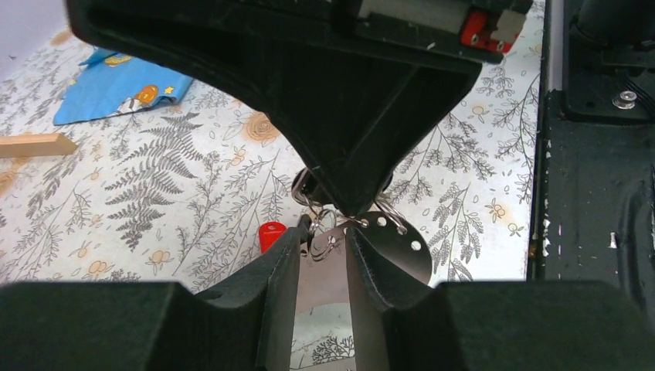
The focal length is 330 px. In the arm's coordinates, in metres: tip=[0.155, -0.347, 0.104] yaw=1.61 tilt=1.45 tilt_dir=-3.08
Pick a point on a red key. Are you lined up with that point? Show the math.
Red key: at (271, 229)
Going straight down, the gripper lands at: (324, 230)
Error right in the picture ~ -0.059 m
Error up in the picture ~ 0.045 m
Picture right, in the arm's axes = (cos(yaw), sin(yaw)) = (cos(1.61), sin(1.61)) = (-0.039, 0.999)
Picture up, in the arm's axes = (-sin(yaw), cos(yaw)) = (-0.999, -0.039)
Move = error right * picture right + error up * picture up = -0.059 * (-0.039, 0.999) + 0.045 * (-0.999, -0.039) = (-0.043, -0.061) m
Target = tip + move = (0.155, -0.347) + (-0.043, -0.061) = (0.112, -0.408) m
Distance to move = sqrt((-0.043)**2 + (-0.061)**2) = 0.075 m
Lined up (within 0.02 m)? 0.075 >= 0.02, so no
